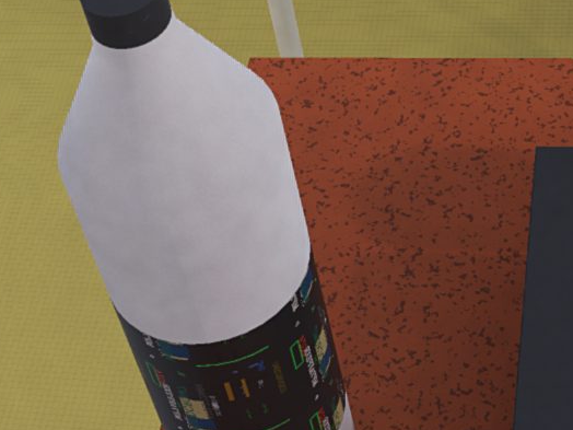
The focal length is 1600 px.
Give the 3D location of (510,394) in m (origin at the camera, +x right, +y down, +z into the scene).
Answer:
(0.110, 0.088, 0.791)

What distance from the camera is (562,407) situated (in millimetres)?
681

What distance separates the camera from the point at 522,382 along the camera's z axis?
2.271 feet

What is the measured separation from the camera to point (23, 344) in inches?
75.89

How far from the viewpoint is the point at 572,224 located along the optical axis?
2.432ft

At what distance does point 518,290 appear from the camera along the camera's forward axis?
0.830 metres

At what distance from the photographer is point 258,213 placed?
1.990ft

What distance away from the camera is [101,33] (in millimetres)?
556

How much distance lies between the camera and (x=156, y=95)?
1.868 ft

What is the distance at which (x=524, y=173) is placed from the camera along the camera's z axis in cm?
87.8
